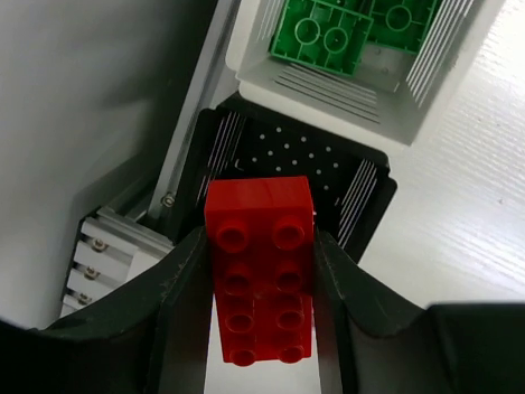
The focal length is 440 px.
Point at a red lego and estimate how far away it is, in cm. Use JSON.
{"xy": [259, 219], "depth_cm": 13.1}
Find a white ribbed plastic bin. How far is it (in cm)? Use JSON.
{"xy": [390, 105], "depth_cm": 22.4}
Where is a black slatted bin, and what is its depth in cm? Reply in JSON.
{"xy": [246, 141], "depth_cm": 28.7}
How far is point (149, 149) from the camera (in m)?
0.472
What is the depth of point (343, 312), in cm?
8.5
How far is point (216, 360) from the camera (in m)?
0.363
